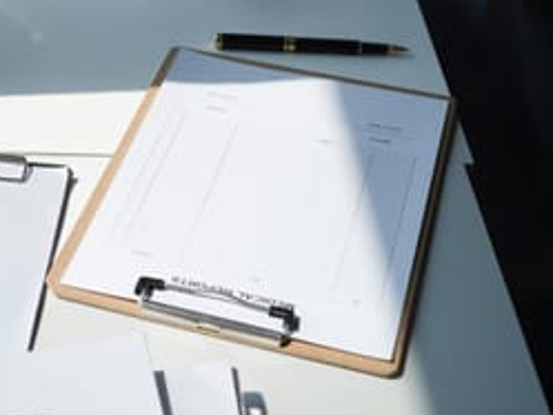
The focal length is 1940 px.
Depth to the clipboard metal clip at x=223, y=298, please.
The camera is separated from the clipboard metal clip at x=223, y=298 by 123.2 centimeters.

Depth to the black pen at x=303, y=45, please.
The camera is separated from the black pen at x=303, y=45 by 145.9 centimeters.

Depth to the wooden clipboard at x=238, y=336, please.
The camera is separated from the wooden clipboard at x=238, y=336 by 121.8 centimeters.

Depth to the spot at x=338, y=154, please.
The camera is separated from the spot at x=338, y=154 by 135.2 centimeters.

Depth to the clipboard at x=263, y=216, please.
The camera is separated from the clipboard at x=263, y=216 by 129.8 centimeters.

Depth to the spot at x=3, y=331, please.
The camera is separated from the spot at x=3, y=331 by 122.2 centimeters.

